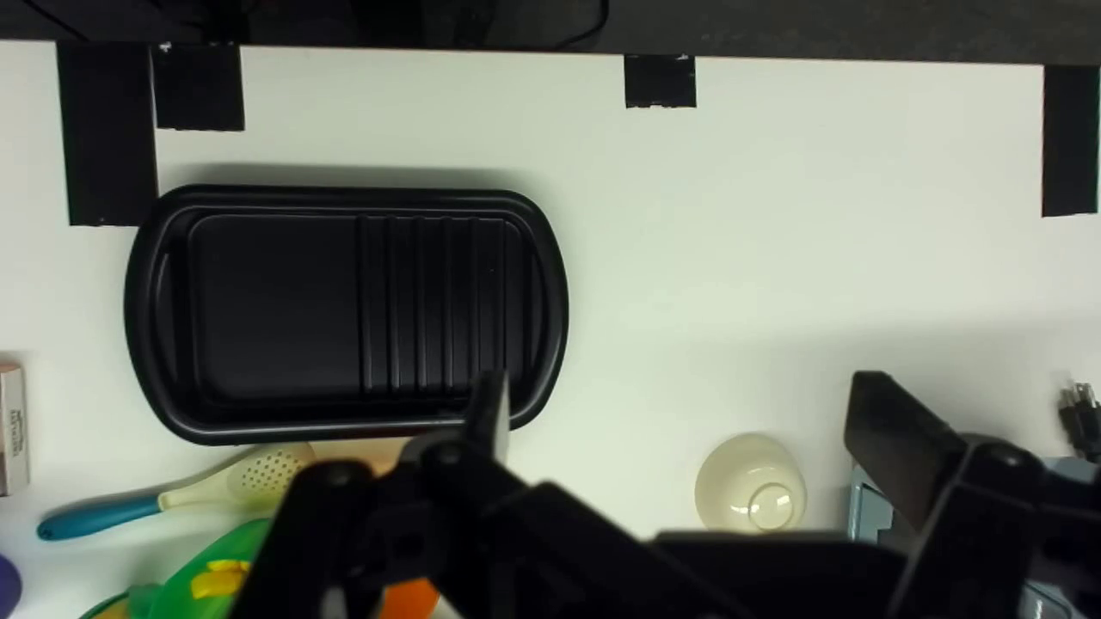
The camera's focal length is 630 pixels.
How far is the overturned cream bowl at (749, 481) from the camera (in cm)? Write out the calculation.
Actual size: about 7.6 cm
Edge pixels: (695, 482), (804, 482)
Apparent size = 804 - 695 = 109 px
Distance from the camera = focal length * actual size / apparent size = 630 * 7.6 / 109 = 43.9 cm
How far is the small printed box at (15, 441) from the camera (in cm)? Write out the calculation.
Actual size: about 7.8 cm
Edge pixels: (15, 362), (15, 493)
Apparent size = 493 - 362 = 131 px
Distance from the camera = focal length * actual size / apparent size = 630 * 7.8 / 131 = 37.5 cm
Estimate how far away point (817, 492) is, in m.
0.48
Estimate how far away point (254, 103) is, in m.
0.38
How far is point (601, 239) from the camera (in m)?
0.43
